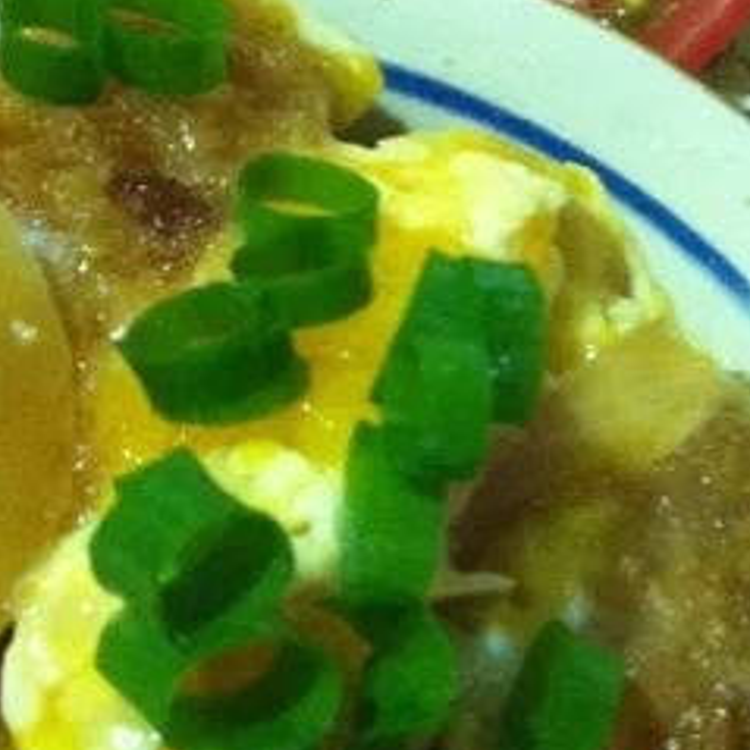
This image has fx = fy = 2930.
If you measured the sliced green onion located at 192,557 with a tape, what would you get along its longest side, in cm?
roughly 2 cm
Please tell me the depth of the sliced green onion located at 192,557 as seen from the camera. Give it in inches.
roughly 11 in
